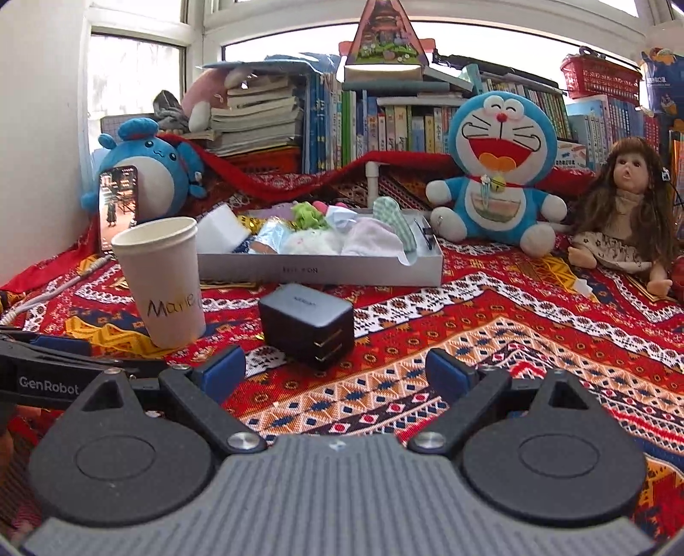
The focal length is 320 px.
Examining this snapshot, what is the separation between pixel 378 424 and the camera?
16.9 cm

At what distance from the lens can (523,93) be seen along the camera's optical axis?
0.52 meters

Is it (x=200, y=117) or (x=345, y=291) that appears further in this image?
(x=200, y=117)

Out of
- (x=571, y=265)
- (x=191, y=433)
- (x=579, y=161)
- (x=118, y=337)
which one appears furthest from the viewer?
(x=579, y=161)

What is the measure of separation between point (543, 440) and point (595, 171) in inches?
28.33

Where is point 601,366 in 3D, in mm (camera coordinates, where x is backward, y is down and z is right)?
(-185, 77, 214)

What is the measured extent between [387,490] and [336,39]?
938 millimetres

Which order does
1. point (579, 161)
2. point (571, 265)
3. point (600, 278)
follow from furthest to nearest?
point (579, 161), point (571, 265), point (600, 278)

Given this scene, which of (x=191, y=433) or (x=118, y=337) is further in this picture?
(x=118, y=337)

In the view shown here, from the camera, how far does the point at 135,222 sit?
0.48m

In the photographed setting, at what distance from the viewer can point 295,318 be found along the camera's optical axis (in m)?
0.22

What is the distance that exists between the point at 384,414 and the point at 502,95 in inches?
17.84

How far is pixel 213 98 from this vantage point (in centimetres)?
58.9

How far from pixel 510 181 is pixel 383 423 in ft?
1.29

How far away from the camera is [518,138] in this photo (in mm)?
366

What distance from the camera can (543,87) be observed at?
19.75 inches

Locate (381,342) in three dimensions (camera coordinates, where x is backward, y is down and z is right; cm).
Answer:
(-24.6, 5.5, 3.3)

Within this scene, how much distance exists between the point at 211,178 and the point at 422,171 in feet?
1.43

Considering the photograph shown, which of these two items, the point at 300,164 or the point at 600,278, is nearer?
the point at 600,278

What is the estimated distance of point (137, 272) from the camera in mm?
206

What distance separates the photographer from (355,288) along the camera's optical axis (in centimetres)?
32.8

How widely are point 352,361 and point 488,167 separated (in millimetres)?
351

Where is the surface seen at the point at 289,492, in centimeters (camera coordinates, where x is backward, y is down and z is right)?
(-4.3, 3.6, -0.8)
